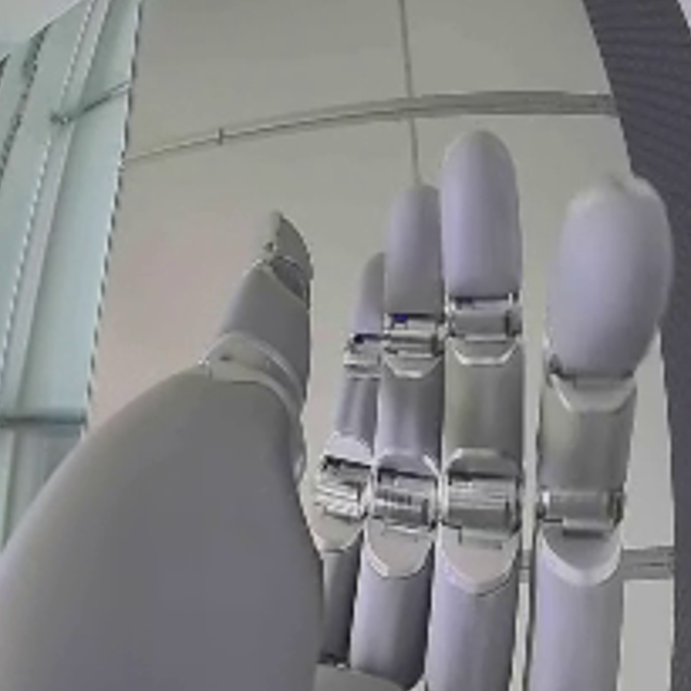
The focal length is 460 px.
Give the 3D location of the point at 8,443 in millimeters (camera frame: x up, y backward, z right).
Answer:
(-321, -1612, -1465)

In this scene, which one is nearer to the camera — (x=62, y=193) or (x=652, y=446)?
(x=652, y=446)

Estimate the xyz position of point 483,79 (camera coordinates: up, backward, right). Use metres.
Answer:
(0.567, -1.140, 0.380)

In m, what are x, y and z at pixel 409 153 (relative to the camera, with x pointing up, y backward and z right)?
(0.385, -1.120, 0.166)

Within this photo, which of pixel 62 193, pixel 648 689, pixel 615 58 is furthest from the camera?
pixel 62 193

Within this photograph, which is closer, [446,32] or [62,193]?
[446,32]

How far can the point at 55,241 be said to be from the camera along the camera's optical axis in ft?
6.044

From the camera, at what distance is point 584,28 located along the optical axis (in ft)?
3.701

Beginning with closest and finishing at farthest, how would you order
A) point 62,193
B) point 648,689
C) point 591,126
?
point 648,689, point 591,126, point 62,193

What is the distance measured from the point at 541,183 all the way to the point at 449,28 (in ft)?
1.486

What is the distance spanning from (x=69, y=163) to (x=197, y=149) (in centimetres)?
120.4

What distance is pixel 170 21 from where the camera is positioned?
4.534ft

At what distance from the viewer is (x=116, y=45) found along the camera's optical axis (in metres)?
2.071

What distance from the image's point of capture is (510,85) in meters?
1.126

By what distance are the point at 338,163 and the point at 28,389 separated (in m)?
1.562

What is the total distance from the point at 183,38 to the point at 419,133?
33.14 inches

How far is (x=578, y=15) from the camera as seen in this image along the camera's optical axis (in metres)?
1.145

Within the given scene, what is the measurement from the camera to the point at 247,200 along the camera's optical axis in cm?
116.5

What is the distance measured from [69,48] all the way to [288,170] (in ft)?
6.539

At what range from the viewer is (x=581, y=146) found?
1064 millimetres

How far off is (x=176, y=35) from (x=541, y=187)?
119.4cm

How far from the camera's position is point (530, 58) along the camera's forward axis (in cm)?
113.5
